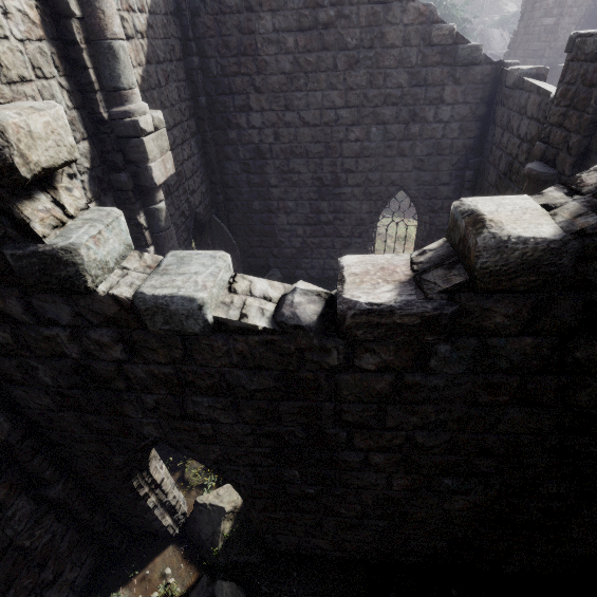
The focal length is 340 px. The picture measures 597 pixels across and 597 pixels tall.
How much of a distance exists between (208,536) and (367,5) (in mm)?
12918

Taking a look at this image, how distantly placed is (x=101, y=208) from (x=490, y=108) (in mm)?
10905

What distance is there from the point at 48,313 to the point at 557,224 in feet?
14.7

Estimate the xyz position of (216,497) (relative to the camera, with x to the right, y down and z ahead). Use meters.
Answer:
(-1.68, 4.05, 7.01)

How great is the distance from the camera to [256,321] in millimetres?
3129

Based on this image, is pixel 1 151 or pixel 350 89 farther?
pixel 350 89

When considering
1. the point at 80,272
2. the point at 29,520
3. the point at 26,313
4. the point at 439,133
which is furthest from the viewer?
the point at 439,133

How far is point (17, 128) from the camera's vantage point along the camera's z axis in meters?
2.50

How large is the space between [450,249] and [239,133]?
9.74 m

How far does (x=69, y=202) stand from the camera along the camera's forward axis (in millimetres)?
3219

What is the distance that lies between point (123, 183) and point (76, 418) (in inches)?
175

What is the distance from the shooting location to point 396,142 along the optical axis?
34.3 ft

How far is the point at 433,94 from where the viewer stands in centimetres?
962

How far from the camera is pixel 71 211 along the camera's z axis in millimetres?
3205

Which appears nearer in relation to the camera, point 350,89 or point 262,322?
point 262,322

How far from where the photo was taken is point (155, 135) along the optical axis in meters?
6.68

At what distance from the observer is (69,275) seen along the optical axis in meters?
2.92

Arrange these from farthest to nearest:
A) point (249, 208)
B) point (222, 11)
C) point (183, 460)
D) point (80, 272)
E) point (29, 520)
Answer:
1. point (249, 208)
2. point (222, 11)
3. point (183, 460)
4. point (29, 520)
5. point (80, 272)

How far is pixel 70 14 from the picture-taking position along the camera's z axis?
16.9ft

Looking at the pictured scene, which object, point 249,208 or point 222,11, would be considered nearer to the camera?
point 222,11

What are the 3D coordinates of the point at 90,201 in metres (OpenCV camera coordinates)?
(-3.76, -1.76, 6.10)

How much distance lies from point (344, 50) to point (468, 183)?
5.49m

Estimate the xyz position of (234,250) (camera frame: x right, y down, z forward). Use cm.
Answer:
(-215, -160, 1130)
